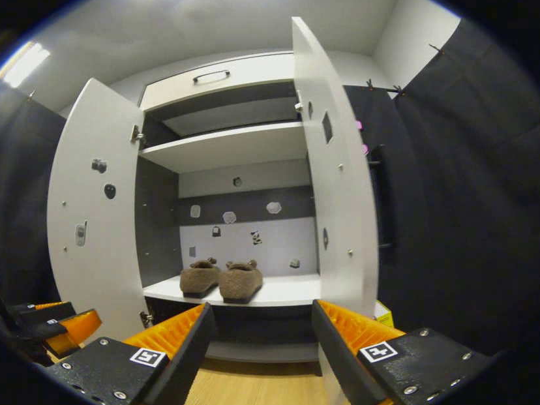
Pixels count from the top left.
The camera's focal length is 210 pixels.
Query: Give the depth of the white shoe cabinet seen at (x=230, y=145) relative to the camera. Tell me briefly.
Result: Its depth is about 57.2 cm.
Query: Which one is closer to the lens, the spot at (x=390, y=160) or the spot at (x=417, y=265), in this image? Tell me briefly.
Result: That's the spot at (x=417, y=265).
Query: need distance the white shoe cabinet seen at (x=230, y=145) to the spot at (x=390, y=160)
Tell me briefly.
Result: About 76.4 cm apart.
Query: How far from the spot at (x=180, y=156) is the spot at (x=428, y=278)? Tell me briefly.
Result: About 117.1 cm, straight-line.
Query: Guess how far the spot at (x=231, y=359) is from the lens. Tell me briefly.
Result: The camera is 38.4 cm from the spot at (x=231, y=359).
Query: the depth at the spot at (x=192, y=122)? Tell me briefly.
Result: Looks like 68.0 cm.
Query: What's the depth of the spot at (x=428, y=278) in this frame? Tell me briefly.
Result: Approximately 69.6 cm.
